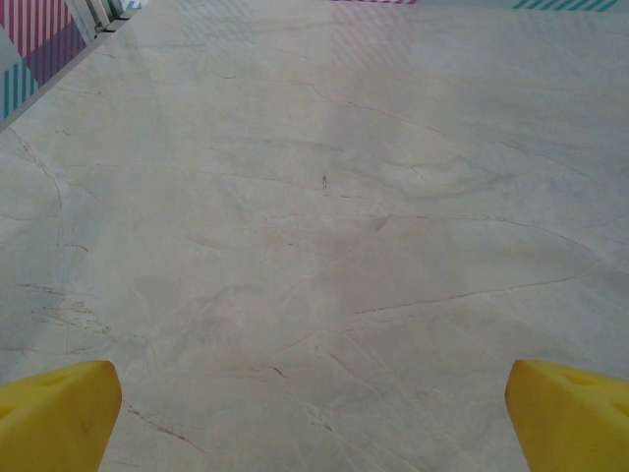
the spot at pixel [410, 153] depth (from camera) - 230 mm.
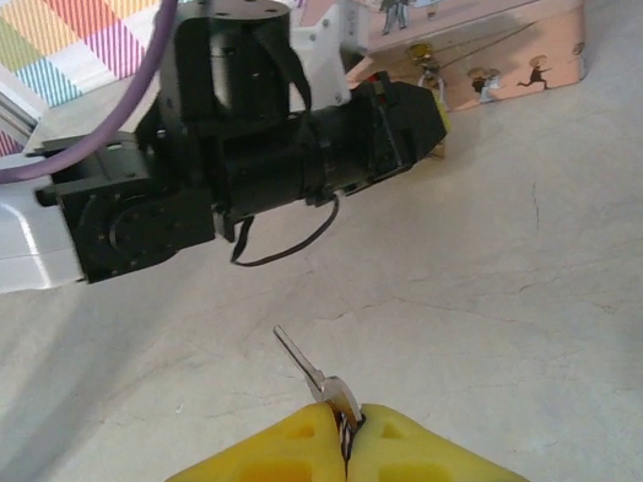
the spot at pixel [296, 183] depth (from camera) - 299 mm.
